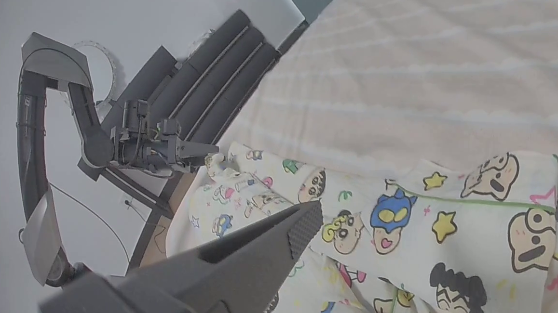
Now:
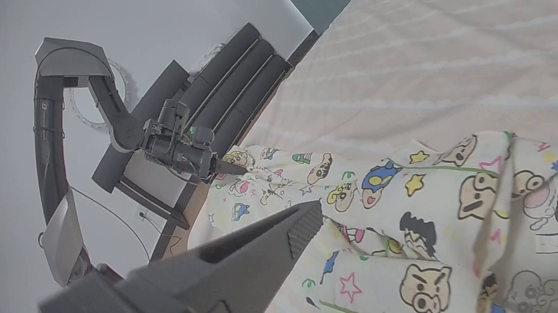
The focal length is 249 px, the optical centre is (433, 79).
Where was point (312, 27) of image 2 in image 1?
[303, 16]
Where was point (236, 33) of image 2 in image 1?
[226, 20]
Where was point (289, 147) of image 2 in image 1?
[272, 150]
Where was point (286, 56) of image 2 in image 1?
[276, 45]
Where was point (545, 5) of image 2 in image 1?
[547, 8]
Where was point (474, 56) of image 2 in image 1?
[467, 61]
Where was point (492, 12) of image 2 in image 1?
[488, 12]
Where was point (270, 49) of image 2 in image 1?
[260, 37]
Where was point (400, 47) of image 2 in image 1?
[387, 46]
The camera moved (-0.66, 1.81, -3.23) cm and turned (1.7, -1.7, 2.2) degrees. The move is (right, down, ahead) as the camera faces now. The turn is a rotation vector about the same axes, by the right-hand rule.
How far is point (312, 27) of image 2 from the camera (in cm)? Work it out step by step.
Same point in image 1: (303, 16)
Lens distortion: too large to triangulate
Estimated depth ~ 243.6 cm
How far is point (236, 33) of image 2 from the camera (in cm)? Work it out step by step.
Same point in image 1: (226, 20)
Lens distortion: too large to triangulate
Estimated depth ~ 170.6 cm
